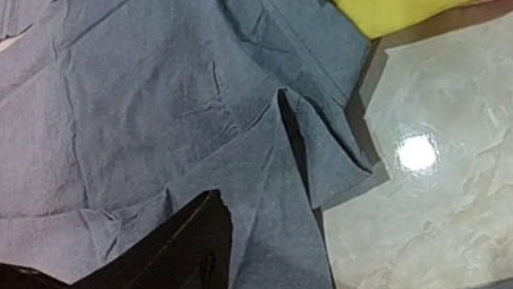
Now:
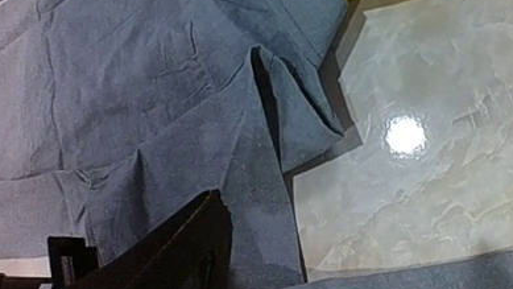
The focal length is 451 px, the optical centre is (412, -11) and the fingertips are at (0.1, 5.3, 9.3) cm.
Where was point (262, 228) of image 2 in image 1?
[294, 261]
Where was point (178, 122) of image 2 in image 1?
[206, 161]
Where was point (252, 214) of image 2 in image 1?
[284, 248]
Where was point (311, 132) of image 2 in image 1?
[341, 171]
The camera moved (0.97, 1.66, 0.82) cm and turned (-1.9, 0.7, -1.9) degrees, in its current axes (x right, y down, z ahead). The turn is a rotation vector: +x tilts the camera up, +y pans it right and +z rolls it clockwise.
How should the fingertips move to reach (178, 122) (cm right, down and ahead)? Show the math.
Match in image 1: (206, 161)
Lens distortion: too large to triangulate
Depth ~ 29.3 cm
Right of the camera ~ -17.3 cm
Down from the camera ~ 9.8 cm
From the fingertips = (right, down, depth) - fingertips = (-17.3, 9.8, 29.3) - (0.1, 5.3, 9.3) = (-17.4, 4.5, 20.0) cm
Would the fingertips close on that exact spot? no
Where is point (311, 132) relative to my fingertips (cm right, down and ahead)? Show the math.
Match in image 1: (341, 171)
Lens distortion: large, but it mostly cancels out here
Corrected for the turn = (341, 171) rotated by (1.9, -0.7, 1.9) degrees = (331, 152)
Parallax in x = 331 - 311 = 20 px
Pixels from centre = 331 - 412 = -81 px
Depth = (focal length * move right - pixels from centre * move ahead) / parallax = (451 * 0.97 - (-81) * 0.82) / 20 = (437.47 - (-66.42)) / 20 = 503.89 / 20 = 25.2 cm
Right of the camera ~ -5.9 cm
Down from the camera ~ 8.4 cm
From the fingertips = (right, down, depth) - fingertips = (-5.9, 8.4, 25.2) - (0.1, 5.3, 9.3) = (-6.0, 3.1, 15.9) cm
Would the fingertips close on that exact spot? no
